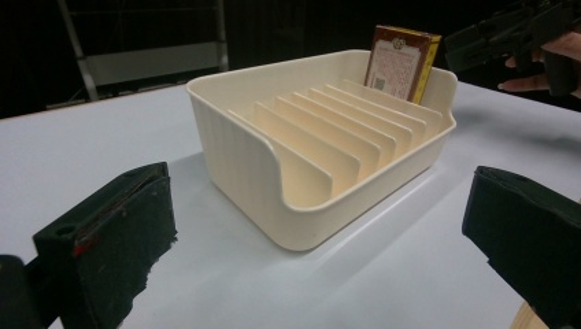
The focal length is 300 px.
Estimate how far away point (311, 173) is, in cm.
20.6
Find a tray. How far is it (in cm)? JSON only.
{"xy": [315, 143], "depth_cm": 24.1}
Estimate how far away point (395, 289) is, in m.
0.196
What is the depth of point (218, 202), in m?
0.261
